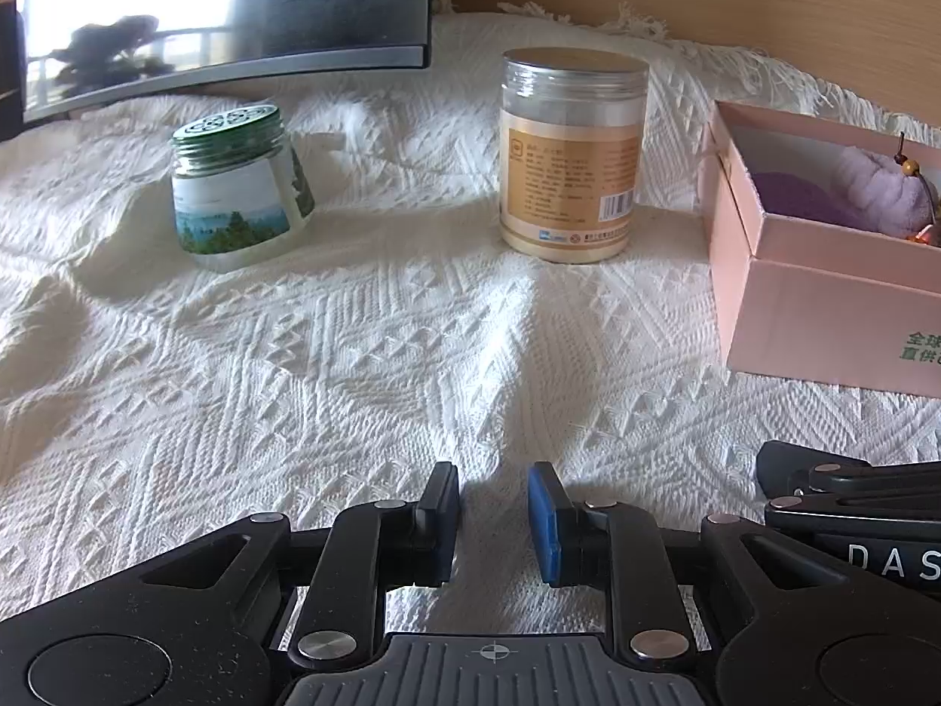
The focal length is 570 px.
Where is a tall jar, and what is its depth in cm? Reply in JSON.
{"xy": [572, 103], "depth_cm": 23.8}
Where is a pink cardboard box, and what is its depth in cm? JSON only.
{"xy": [815, 301], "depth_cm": 18.3}
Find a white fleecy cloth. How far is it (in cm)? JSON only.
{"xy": [95, 400], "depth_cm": 20.7}
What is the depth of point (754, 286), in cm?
18.8
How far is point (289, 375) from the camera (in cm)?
21.7
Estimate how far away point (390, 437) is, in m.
0.19
